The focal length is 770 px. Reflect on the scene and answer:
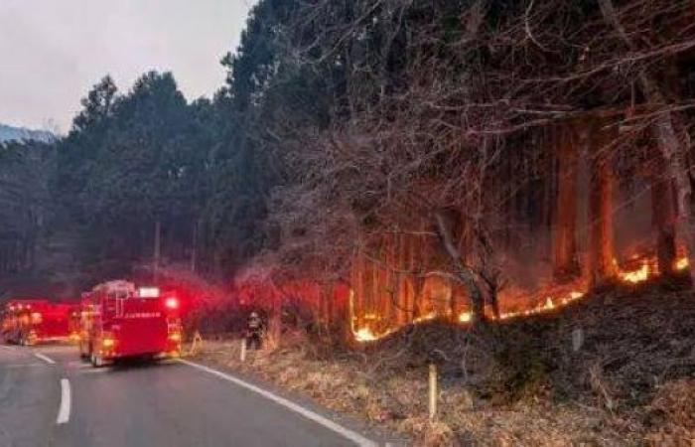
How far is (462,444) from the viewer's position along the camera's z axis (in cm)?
845

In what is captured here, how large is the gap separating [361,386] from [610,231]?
7.91 meters

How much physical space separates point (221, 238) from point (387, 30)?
30.6 m

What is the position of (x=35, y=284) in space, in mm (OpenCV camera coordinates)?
(-29422, 5753, 72375)

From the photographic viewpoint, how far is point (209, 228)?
167ft

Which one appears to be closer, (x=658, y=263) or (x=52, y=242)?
(x=658, y=263)

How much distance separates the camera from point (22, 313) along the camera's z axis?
128 feet

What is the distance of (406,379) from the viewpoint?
13.1 m

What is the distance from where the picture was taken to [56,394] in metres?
15.3

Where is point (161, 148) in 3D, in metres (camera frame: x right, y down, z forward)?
(-15.23, -6.13, 62.84)

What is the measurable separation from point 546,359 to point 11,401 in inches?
394

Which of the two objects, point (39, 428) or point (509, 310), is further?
point (509, 310)

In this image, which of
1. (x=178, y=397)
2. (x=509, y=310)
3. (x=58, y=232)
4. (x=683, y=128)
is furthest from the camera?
(x=58, y=232)

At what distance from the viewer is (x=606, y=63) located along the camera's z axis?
7961 mm

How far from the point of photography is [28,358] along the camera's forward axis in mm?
26953

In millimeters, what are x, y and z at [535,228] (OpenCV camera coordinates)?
(5580, 162, 22781)

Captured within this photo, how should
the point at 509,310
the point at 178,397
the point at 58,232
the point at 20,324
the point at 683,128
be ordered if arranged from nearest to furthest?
the point at 683,128 → the point at 178,397 → the point at 509,310 → the point at 20,324 → the point at 58,232

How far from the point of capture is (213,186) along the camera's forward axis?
49500 mm

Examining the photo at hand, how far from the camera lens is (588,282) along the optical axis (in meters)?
17.4

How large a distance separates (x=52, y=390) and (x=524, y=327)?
32.2ft

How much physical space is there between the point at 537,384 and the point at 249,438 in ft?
13.0

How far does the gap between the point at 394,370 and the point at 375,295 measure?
9.23 metres

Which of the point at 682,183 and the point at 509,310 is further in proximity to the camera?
the point at 509,310
